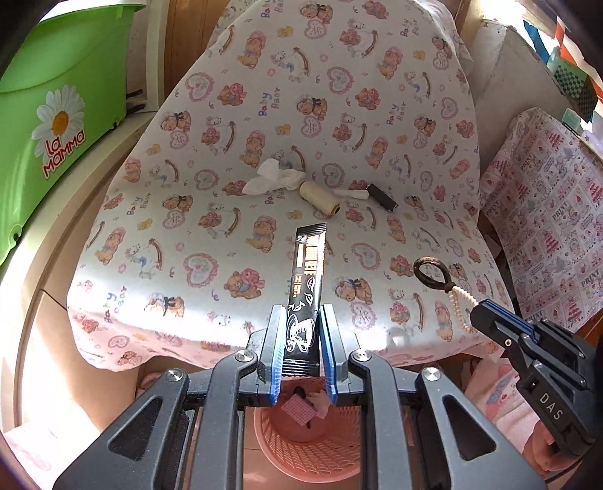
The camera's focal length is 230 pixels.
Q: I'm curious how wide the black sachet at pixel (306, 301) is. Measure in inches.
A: 0.7 inches
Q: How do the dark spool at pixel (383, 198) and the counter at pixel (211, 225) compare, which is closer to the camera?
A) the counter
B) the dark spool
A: A
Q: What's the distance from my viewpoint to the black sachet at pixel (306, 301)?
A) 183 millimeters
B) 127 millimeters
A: B
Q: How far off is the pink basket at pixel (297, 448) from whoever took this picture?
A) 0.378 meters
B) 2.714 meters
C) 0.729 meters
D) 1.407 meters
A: A
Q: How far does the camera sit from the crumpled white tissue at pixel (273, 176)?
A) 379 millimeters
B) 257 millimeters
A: B
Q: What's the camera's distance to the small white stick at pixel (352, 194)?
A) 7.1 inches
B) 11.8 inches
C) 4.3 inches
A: B
